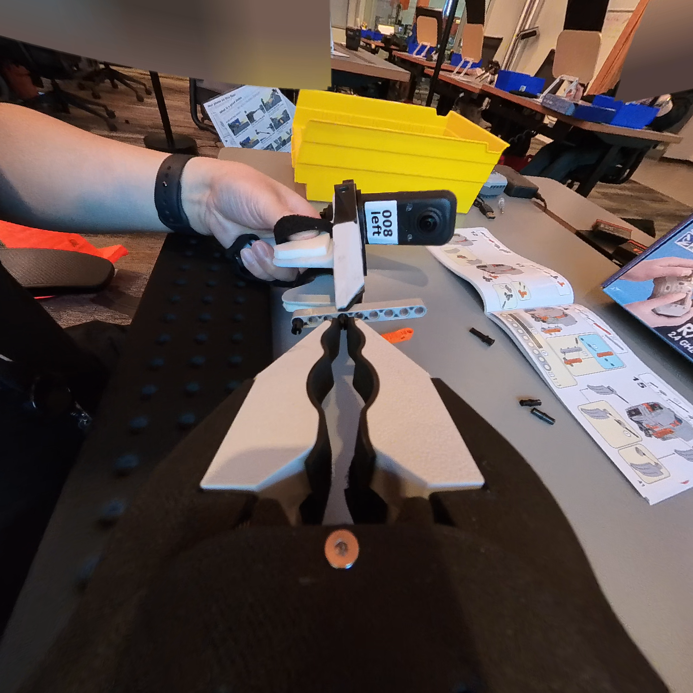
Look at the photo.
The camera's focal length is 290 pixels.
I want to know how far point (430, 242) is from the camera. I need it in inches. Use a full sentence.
Along the camera's viewing axis, point (430, 242) is 10.5 in out.
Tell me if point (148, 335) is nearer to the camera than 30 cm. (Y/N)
Y.
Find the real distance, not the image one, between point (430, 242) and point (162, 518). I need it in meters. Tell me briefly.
Straight-line distance, point (430, 242) to point (162, 518): 0.271 m.
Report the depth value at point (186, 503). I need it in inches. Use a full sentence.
The z-distance from the camera to point (186, 503) is 2.4 in.
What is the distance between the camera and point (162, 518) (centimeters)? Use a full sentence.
From the lens, point (162, 518) is about 5.8 cm away.
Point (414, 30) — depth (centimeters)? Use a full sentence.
The camera is separated from point (414, 30) by 369.5 cm.
